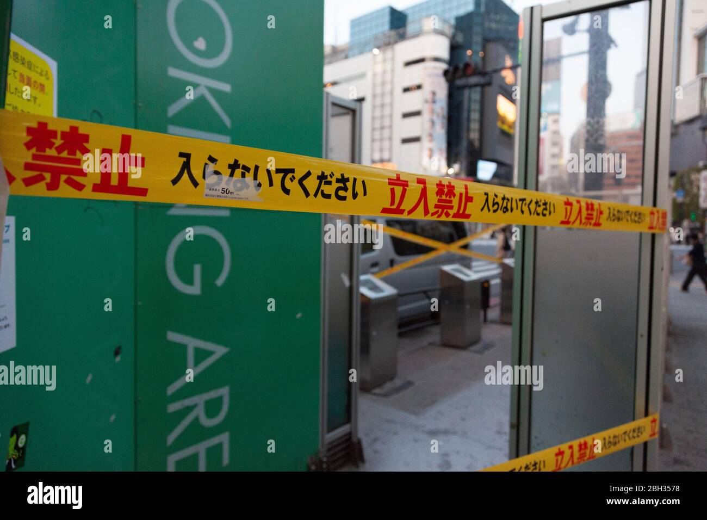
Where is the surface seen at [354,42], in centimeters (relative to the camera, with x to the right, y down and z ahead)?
(8, -2245, 5178)

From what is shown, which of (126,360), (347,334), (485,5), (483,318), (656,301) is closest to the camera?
(126,360)

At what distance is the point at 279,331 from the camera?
2.91 m

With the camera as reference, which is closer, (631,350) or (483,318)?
(631,350)

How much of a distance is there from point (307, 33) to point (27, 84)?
1845 mm

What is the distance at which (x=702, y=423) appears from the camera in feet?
14.8

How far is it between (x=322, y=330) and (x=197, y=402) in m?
1.03

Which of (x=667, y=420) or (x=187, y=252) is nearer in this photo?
(x=187, y=252)

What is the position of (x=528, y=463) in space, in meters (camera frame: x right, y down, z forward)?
(0.75, 0.87, 2.14)

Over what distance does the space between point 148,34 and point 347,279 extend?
7.27ft

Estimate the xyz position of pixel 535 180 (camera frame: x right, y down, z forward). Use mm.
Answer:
(1047, -459, 2893)

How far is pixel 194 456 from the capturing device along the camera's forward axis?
8.27ft

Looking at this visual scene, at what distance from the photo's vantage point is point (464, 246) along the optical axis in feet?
32.0

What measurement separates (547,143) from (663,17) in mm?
792

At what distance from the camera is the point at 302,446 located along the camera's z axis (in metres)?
3.17

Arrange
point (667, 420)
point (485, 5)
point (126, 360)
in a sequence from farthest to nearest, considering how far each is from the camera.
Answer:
point (485, 5)
point (667, 420)
point (126, 360)

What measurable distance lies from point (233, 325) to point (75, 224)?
104 cm

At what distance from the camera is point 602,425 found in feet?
9.57

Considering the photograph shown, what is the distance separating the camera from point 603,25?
292 centimetres

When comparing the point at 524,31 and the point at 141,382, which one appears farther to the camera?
the point at 524,31

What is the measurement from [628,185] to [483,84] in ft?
52.4

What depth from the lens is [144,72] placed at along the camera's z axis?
2.12 m

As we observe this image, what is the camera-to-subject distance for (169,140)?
112 cm
